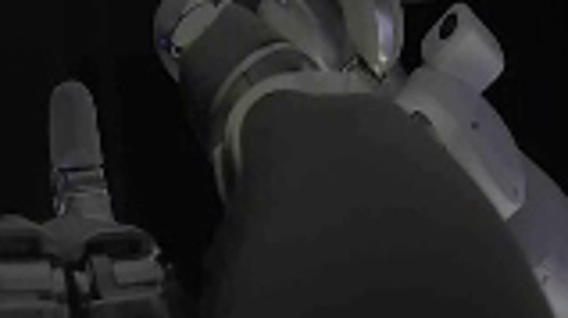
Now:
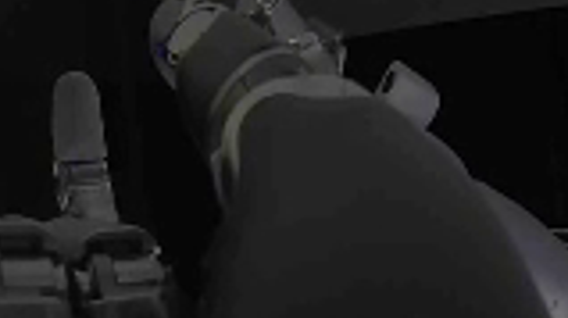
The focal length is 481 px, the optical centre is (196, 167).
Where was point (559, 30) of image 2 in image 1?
[542, 18]
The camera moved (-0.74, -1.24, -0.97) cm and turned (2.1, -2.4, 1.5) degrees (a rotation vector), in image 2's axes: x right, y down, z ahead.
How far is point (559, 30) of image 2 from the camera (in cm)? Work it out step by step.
Match in image 1: (542, 18)
Lens distortion: too large to triangulate
Depth by eye ≈ 105.3 cm
